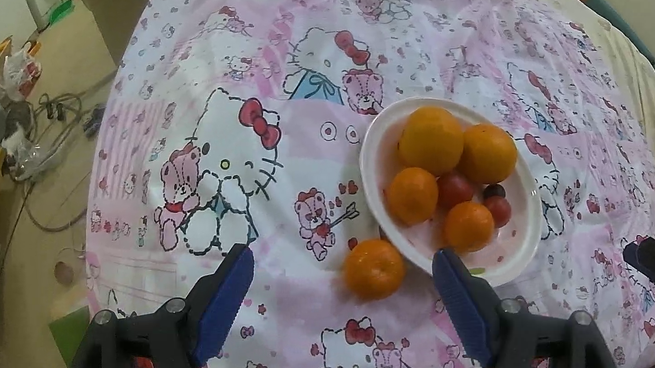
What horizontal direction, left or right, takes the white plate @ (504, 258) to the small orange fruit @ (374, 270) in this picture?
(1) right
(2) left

2

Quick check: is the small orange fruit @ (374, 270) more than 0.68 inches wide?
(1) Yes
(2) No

1

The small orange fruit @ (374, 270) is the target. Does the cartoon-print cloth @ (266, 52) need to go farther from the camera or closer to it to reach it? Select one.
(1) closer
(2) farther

1

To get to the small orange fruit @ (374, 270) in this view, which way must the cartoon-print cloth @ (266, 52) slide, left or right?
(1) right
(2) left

1

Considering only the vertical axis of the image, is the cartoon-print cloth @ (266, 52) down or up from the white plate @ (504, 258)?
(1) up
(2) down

1

